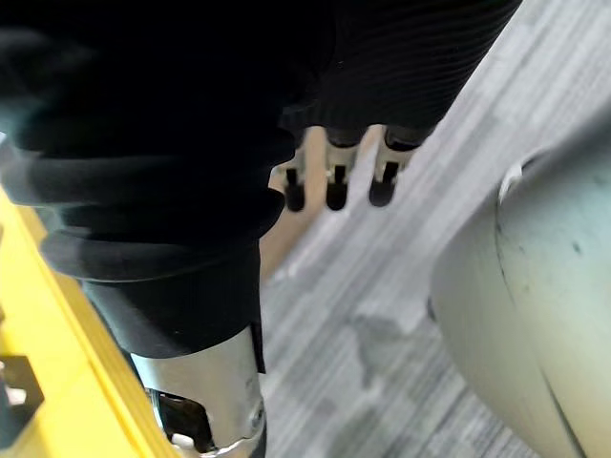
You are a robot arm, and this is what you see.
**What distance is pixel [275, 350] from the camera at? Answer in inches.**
21.6

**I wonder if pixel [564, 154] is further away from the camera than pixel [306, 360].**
No.

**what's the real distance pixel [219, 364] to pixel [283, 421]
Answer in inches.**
20.3

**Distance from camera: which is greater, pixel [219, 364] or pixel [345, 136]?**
pixel [345, 136]

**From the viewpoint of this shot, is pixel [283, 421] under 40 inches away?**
Yes.

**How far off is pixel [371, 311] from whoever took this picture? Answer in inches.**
20.3

